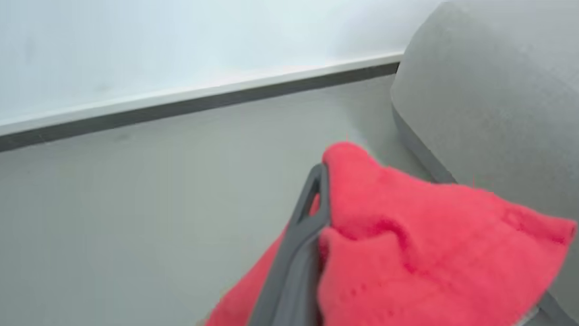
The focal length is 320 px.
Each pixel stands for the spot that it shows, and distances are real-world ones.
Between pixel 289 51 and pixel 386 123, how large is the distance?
0.284 metres

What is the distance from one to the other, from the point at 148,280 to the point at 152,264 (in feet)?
0.085

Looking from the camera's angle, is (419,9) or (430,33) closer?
(430,33)

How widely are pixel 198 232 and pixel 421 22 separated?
2.363 ft

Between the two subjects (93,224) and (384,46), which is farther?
(384,46)

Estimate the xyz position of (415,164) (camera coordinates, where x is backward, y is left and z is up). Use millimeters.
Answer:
(-676, -273, -4)

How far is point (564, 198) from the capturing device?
0.359 m

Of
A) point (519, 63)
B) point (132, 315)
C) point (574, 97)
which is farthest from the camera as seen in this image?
point (132, 315)

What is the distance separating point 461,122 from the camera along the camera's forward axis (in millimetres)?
477

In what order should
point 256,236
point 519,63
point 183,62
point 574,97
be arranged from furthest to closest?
point 183,62
point 256,236
point 519,63
point 574,97

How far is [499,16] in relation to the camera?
1.410 ft

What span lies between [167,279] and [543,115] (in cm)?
57.8

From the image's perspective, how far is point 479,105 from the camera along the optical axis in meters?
0.440

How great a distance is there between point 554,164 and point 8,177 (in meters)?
0.870

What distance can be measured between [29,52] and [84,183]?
0.766ft

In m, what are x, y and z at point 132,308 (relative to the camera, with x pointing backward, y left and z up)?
(-0.491, 0.224, -0.209)

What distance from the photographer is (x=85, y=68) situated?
1.945 ft

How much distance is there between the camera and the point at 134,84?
0.649m

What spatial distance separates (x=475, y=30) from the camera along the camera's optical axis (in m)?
0.440

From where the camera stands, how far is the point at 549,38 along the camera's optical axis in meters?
0.385

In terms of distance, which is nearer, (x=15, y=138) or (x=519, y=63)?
(x=519, y=63)

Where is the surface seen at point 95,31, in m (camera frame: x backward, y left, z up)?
(-0.553, 0.321, 0.219)

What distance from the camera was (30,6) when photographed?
495mm
